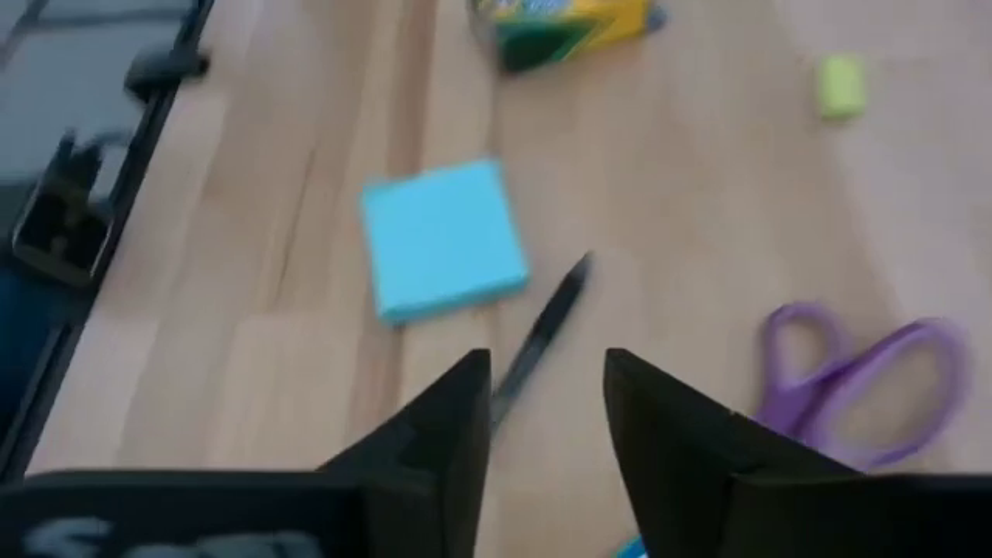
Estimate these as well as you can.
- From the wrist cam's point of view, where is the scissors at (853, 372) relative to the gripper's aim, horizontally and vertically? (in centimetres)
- 14.4 centimetres right, 5.8 centimetres down
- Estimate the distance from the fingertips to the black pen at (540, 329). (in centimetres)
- Roughly 13.6 centimetres
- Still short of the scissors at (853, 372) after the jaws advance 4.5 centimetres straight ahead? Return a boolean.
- True
